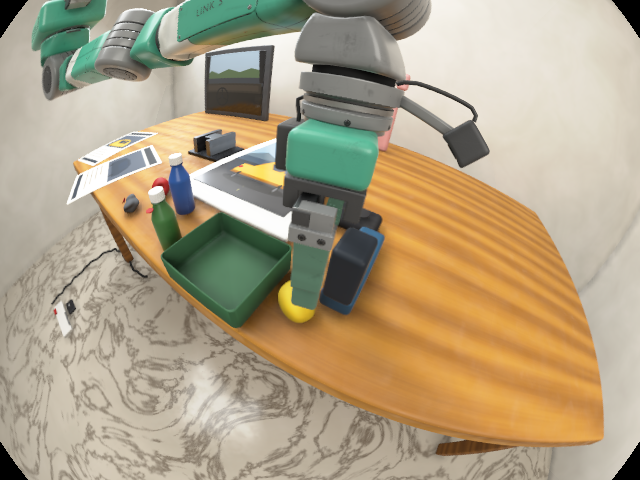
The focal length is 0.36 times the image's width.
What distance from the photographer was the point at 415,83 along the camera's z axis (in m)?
0.108

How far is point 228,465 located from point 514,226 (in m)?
1.436

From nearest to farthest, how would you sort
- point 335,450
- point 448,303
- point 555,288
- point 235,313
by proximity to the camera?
point 235,313 < point 448,303 < point 555,288 < point 335,450

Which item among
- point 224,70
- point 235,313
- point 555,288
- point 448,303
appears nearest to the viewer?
point 235,313

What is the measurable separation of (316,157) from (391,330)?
28.0 cm

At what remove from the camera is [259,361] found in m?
0.908

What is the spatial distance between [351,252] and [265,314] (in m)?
0.153

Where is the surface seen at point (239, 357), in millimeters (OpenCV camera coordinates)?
(-369, 538, 904)

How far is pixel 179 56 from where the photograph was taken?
0.164 metres

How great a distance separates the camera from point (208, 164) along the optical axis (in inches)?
24.63

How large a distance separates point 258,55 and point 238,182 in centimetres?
87.0

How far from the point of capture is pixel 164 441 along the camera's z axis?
513mm

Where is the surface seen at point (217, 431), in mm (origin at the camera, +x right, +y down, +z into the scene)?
(-415, 776, 625)

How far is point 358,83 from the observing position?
99mm

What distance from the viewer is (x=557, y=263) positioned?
20.15 inches

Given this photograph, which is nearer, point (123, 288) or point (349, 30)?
point (349, 30)

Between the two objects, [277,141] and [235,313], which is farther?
[235,313]

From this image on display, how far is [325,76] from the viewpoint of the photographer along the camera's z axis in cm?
10.1

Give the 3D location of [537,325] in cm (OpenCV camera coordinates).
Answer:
(48.2, 19.0, 31.4)

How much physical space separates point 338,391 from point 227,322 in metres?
0.166

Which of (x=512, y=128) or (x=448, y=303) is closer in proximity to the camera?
(x=448, y=303)

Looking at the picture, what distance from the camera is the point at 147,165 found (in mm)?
593

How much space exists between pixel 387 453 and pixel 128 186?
1364 millimetres
